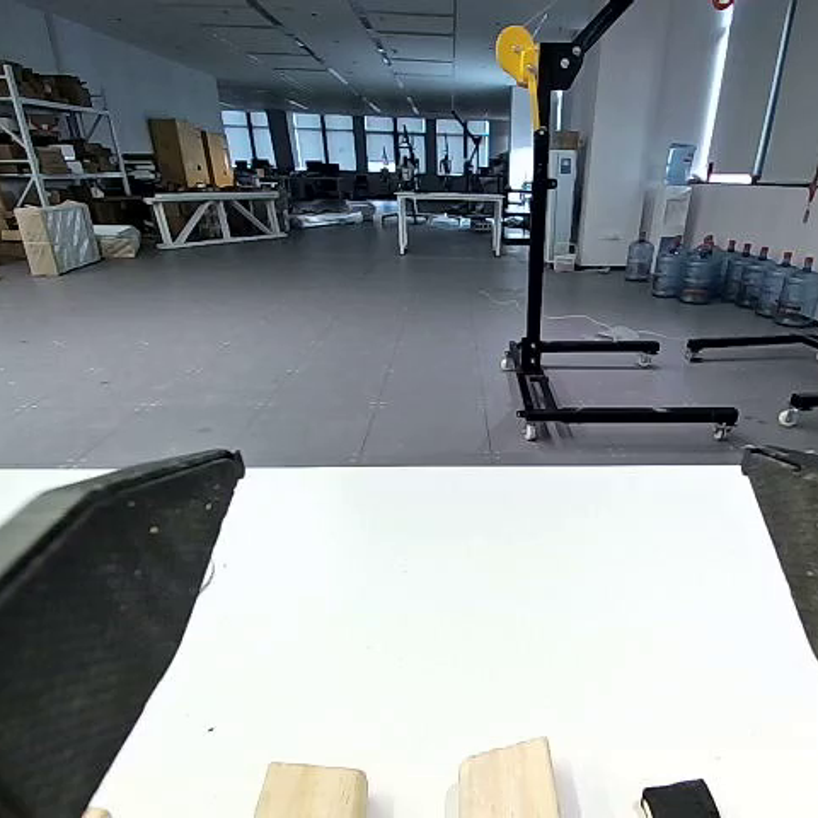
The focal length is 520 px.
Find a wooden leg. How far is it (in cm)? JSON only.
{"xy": [300, 791], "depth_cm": 18.8}
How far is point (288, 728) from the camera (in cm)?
22.9
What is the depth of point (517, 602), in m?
0.297
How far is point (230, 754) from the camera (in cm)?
21.9
